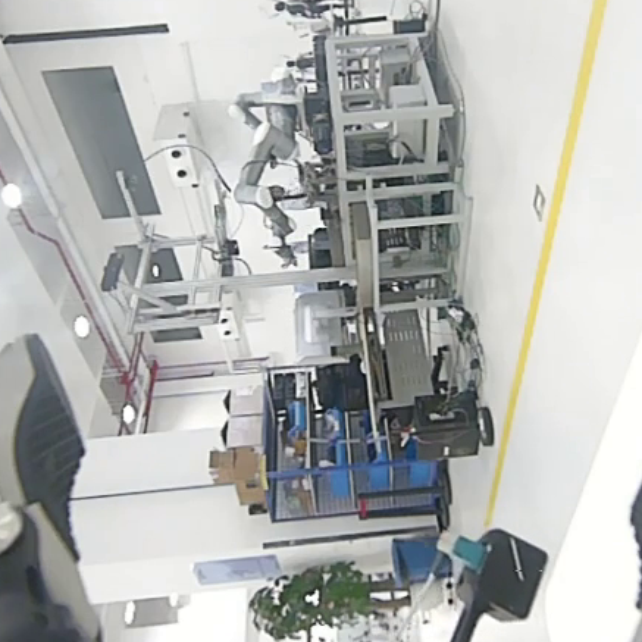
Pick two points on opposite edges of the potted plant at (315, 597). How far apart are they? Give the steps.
Real size ≈ 113.4 cm
Endpoints: (253, 618), (369, 580)
Size in the image = sqrt((369 - 253)^2 + (618 - 580)^2) = 122 px
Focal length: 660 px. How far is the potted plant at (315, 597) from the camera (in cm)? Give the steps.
Depth = focal length * real size / size in the image = 660 * 113.4 / 122 = 613.5 cm
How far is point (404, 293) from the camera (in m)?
4.62
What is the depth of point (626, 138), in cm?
202.3
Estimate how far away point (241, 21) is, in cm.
597.6
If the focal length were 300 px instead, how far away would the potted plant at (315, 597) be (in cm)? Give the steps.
Depth = focal length * real size / size in the image = 300 * 113.4 / 122 = 278.9 cm
